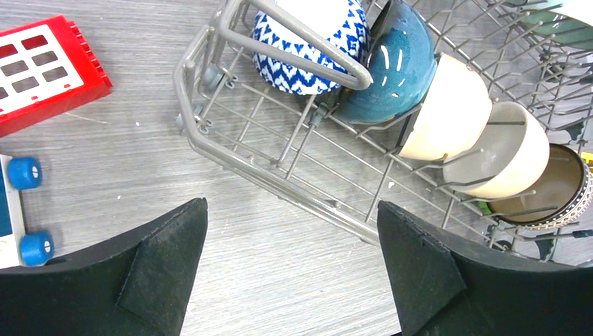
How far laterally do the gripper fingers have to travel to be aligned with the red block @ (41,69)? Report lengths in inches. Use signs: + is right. -8.1
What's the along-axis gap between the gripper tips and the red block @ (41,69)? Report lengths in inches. 5.4
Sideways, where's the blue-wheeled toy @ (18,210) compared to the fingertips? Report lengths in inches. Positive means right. -8.8
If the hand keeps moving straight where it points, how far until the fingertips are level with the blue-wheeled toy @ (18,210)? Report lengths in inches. 1.9
